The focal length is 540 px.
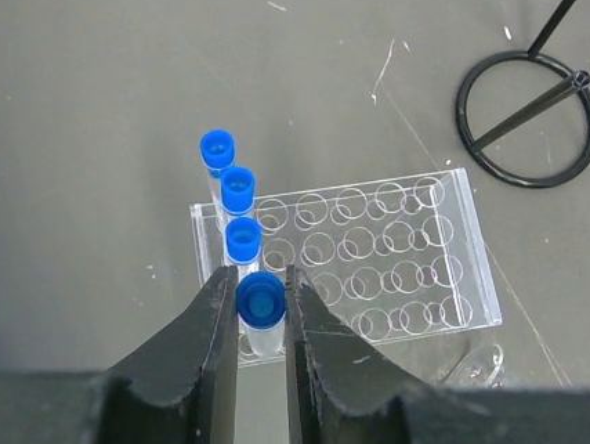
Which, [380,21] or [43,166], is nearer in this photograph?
[43,166]

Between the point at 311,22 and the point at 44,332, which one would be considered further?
the point at 311,22

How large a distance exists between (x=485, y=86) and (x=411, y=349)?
0.155 metres

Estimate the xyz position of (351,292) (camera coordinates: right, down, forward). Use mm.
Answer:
(27, 34, 268)

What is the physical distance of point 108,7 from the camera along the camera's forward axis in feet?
0.986

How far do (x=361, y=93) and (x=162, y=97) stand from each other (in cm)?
11.1

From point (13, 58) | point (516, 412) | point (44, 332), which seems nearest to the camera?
point (516, 412)

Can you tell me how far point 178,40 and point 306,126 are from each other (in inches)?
3.45

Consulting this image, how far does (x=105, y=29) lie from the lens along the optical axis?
0.298 meters

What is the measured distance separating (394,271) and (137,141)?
0.493 feet

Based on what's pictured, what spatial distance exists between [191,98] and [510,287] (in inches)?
7.80

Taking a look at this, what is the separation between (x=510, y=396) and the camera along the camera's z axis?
0.111 ft

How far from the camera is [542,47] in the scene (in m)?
0.323

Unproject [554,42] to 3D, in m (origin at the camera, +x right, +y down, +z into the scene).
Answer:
(0.153, -0.106, 0.325)

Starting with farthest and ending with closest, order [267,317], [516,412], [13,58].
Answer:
[13,58], [267,317], [516,412]

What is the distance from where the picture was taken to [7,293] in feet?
0.859

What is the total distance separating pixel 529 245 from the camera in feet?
0.971

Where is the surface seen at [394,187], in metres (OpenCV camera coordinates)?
(0.050, -0.018, 0.280)

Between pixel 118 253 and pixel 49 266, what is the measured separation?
0.035 meters

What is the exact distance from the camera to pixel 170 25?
30.2 cm

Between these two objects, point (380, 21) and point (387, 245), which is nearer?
point (387, 245)

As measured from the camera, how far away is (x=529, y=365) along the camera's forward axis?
282mm

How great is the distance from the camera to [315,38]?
0.309 m
